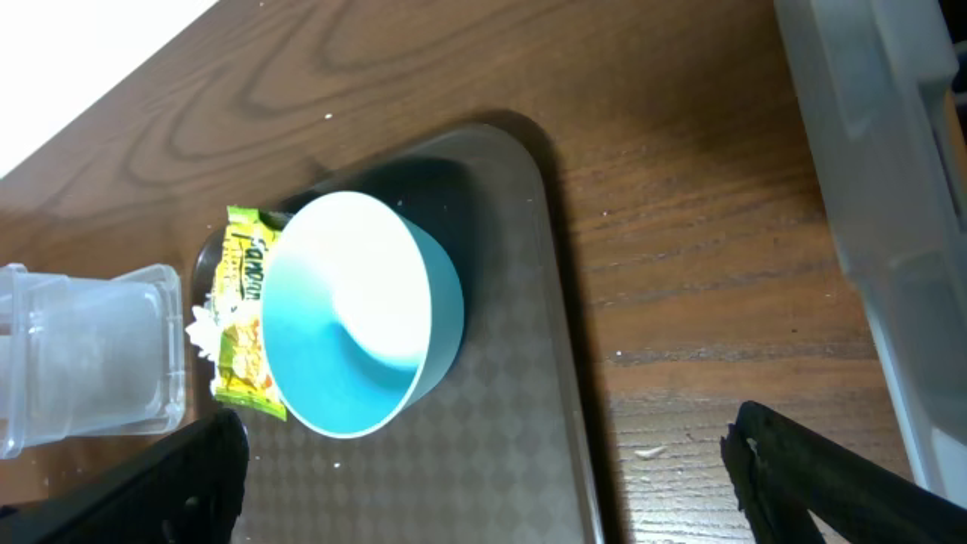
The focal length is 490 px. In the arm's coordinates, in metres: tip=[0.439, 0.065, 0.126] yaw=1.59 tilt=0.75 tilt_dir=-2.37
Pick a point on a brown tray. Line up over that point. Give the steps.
Brown tray: pixel (472, 473)
Spot straight below the gripper: (648, 378)
Error right in the picture ~ -0.088 m
Error up in the picture ~ -0.054 m
Picture right, in the arm's axes = (cos(yaw), sin(yaw)) = (cos(1.59), sin(1.59)) = (-0.019, 1.000)
Picture up, in the arm's axes = (-sin(yaw), cos(yaw)) = (-1.000, -0.019)
Move = error right * picture right + error up * picture up = -0.088 * (-0.019, 1.000) + (-0.054) * (-1.000, -0.019) = (0.056, -0.087) m
Goal = tip + move = (0.439, 0.065) + (0.056, -0.087) = (0.495, -0.022) m
Length of the move = sqrt(0.056**2 + (-0.087)**2) = 0.103 m
Lined up to begin with (within 0.02 m)? 0.103 >= 0.02, so no
